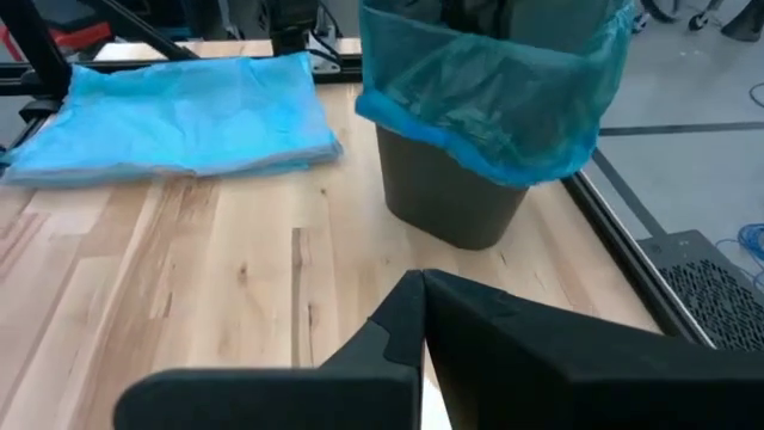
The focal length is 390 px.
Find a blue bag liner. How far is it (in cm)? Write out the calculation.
Position in the image: (199, 117)
Edges: (45, 127), (324, 111)
Span in the image = √((324 - 45)² + (127 - 111)²) = 279 px
True span ≈ 39.2 cm
Depth = focal length × true span / span in the image = 390 × 39.2 / 279 = 54.8 cm
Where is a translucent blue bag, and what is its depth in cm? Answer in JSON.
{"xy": [497, 94], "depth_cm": 27.9}
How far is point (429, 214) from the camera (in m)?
0.430
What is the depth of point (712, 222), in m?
1.589
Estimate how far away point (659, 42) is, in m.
2.796
